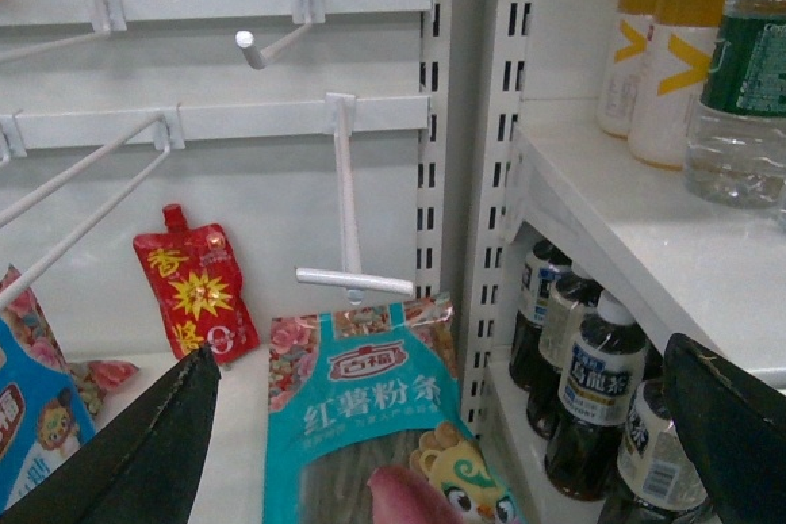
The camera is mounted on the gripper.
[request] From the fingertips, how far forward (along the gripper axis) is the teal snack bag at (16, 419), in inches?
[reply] About 5.9 in
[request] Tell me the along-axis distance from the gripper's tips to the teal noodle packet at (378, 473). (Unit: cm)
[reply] About 19.0 cm
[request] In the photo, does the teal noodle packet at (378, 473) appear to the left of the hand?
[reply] Yes
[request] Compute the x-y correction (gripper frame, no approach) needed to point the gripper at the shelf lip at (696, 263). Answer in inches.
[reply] Right 6.5 in, down 3.5 in
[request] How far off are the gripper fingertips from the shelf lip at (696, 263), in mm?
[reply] About 259 mm
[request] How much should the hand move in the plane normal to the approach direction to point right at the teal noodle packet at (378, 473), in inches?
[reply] Left 0.6 in, down 11.2 in
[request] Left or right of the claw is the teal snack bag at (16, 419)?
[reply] Left
